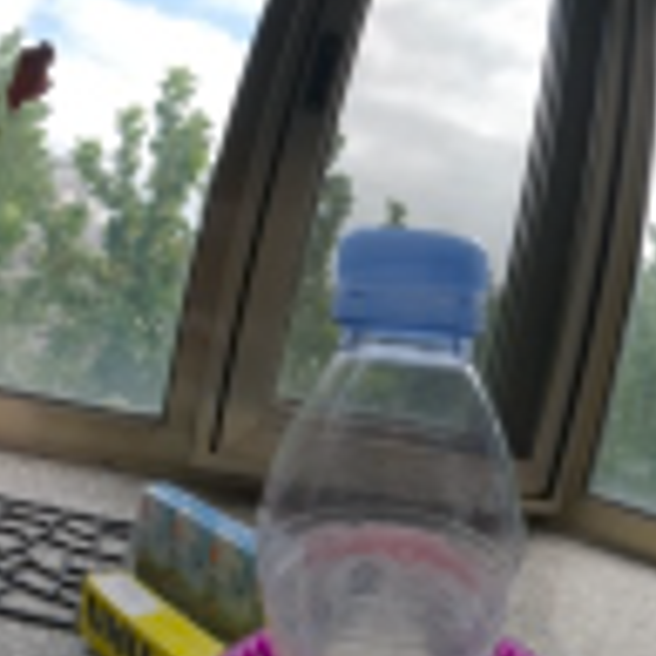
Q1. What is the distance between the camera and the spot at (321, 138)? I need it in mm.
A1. The spot at (321, 138) sits about 754 millimeters away.

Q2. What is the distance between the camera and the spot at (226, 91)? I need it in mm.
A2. The spot at (226, 91) sits about 833 millimeters away.

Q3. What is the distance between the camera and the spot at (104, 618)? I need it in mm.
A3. The spot at (104, 618) sits about 343 millimeters away.

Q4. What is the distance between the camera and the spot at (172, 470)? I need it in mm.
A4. The spot at (172, 470) sits about 823 millimeters away.

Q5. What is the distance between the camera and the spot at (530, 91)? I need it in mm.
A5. The spot at (530, 91) sits about 929 millimeters away.

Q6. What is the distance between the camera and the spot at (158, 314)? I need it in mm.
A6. The spot at (158, 314) sits about 838 millimeters away.

